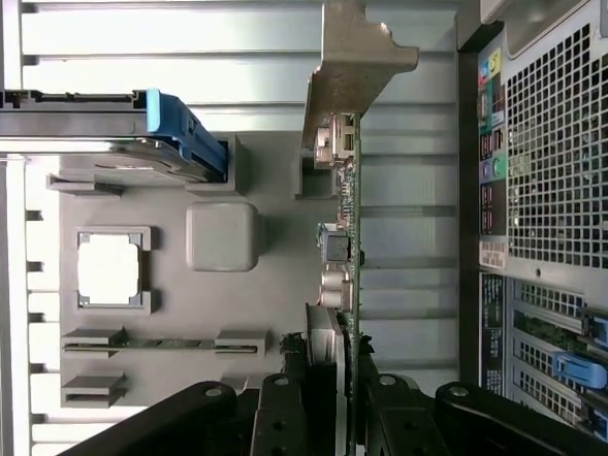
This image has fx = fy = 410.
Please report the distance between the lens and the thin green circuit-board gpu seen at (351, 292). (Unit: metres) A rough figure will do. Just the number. 0.14
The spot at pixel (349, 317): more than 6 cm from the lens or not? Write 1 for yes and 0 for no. 1
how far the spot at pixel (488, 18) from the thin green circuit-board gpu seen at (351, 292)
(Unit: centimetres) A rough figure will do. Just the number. 22
